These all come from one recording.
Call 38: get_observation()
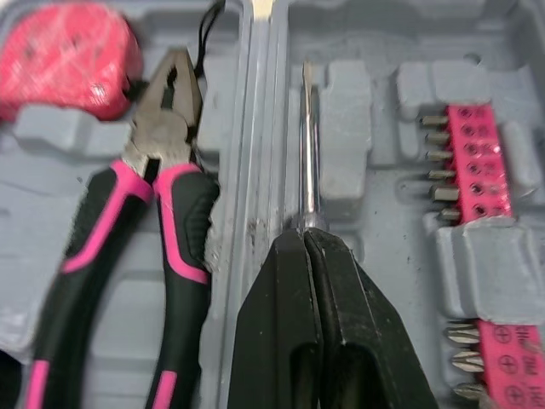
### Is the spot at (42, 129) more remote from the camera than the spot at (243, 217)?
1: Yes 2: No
1

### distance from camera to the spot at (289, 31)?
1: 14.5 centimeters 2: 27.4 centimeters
1

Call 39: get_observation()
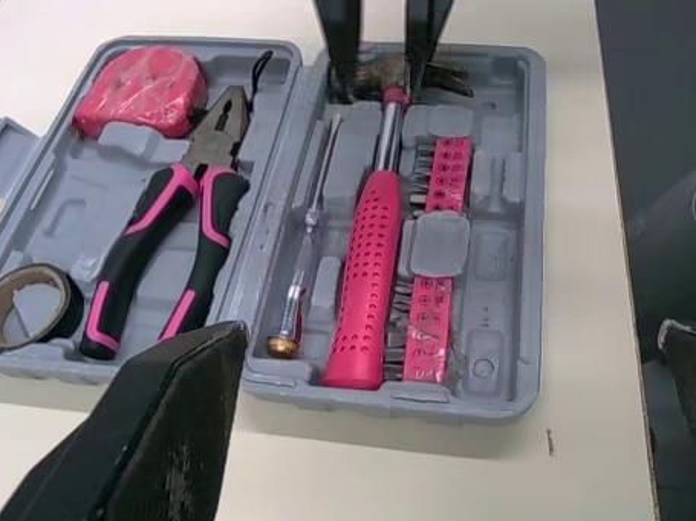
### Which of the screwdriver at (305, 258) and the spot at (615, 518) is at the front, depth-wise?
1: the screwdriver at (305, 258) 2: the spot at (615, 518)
2

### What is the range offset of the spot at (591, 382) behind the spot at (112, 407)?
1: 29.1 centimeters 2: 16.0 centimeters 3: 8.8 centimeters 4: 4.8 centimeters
2

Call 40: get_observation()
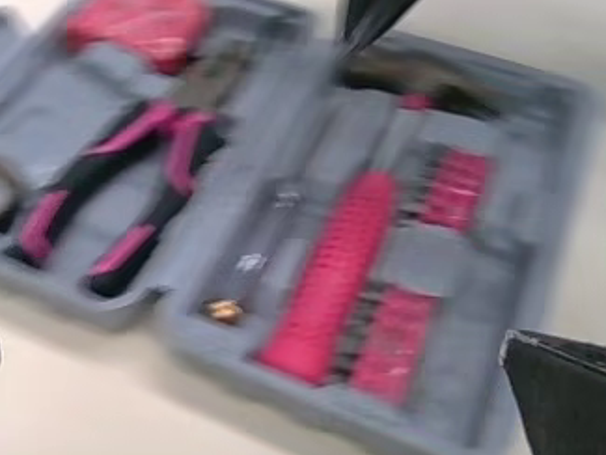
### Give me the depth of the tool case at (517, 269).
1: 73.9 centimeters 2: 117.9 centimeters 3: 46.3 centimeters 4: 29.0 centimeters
4

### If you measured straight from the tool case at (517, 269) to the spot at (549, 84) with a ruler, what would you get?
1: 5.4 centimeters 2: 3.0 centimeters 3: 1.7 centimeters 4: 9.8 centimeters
4

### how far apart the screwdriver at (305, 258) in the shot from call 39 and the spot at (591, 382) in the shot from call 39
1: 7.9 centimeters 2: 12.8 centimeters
2

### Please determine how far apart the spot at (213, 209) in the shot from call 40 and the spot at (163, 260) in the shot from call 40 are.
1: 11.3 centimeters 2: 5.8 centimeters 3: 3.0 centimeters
3

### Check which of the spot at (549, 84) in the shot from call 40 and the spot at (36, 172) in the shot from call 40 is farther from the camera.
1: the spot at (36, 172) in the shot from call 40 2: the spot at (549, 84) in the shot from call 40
2

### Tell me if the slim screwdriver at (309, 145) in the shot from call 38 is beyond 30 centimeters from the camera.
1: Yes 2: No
2

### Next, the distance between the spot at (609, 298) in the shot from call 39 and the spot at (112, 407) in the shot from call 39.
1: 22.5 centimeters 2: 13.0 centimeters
1

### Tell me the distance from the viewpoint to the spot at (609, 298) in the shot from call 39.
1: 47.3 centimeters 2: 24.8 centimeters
2

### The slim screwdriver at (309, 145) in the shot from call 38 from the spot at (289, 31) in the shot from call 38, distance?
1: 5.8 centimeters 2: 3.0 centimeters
1

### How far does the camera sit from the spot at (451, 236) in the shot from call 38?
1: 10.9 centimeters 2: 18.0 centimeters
1

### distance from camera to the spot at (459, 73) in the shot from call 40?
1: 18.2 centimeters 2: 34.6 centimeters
2

